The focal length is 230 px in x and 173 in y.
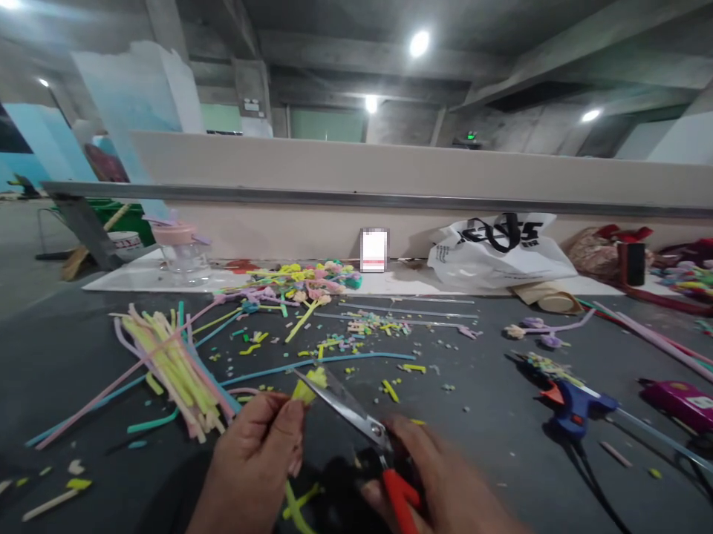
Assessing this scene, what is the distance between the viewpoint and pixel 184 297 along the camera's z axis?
0.506 metres

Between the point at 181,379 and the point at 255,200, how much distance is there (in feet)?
1.590

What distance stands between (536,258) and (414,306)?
0.354 m

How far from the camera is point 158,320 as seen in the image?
0.407 m

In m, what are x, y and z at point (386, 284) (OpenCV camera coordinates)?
(0.078, 0.063, 0.624)

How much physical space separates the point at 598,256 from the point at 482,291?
0.460m

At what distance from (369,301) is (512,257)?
0.373m

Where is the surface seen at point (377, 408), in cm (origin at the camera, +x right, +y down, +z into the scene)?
(2.6, 24.2, 29.6)

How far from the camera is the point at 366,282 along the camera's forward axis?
626mm

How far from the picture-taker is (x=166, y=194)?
0.502 metres

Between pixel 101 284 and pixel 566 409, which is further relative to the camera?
pixel 101 284

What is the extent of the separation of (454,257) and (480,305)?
0.547 ft

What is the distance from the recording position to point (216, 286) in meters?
0.553

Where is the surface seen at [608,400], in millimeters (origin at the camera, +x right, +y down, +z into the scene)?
(328, 232, 321)

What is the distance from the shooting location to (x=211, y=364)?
337mm

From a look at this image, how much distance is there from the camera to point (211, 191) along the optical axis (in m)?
0.514

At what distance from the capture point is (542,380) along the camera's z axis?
1.190ft

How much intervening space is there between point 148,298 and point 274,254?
34.0 cm

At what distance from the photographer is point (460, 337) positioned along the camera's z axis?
448 mm
